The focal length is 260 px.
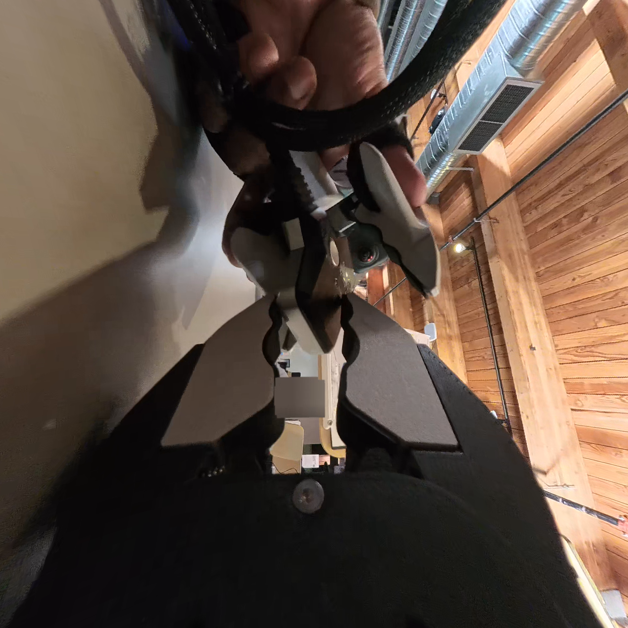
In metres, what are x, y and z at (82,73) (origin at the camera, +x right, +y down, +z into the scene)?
(-0.057, -0.060, 0.065)

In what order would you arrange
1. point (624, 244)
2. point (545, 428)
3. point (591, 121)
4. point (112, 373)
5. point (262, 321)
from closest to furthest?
point (112, 373) → point (262, 321) → point (591, 121) → point (624, 244) → point (545, 428)

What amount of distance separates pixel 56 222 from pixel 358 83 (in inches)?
5.42

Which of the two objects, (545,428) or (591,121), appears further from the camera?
(545,428)

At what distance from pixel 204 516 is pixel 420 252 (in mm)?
120

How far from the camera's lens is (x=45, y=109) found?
0.181ft

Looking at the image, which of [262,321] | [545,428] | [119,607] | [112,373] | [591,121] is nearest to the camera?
[119,607]

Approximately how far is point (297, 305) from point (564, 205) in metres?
3.339

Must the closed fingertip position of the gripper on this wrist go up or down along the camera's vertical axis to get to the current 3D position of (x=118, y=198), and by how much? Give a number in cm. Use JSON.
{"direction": "up", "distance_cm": 2.7}

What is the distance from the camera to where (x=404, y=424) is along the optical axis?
0.219 feet

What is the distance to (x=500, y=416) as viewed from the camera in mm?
2972

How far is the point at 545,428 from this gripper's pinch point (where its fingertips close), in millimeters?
3031

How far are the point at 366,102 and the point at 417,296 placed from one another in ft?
16.728

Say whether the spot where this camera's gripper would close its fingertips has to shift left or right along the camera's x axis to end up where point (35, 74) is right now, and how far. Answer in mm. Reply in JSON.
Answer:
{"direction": "left", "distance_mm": 55}

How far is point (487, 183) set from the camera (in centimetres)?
289.1

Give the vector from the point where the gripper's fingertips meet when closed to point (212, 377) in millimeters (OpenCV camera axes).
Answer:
(-30, 28, -64)

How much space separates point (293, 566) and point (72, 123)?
0.337ft

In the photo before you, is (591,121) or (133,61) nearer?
(133,61)

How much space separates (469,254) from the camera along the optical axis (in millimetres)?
3599

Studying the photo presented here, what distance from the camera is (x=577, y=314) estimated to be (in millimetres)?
2266

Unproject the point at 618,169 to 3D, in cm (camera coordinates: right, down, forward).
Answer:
(230.4, -109.7, 199.7)

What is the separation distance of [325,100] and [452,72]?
5102 mm

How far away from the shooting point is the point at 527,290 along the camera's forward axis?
2.572m

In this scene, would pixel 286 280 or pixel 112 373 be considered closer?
pixel 112 373

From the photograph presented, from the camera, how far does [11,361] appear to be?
0.162 ft

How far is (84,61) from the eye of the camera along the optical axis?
0.066m

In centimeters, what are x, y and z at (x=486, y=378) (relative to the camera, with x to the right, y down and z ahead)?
(210.9, 79.1, 322.6)
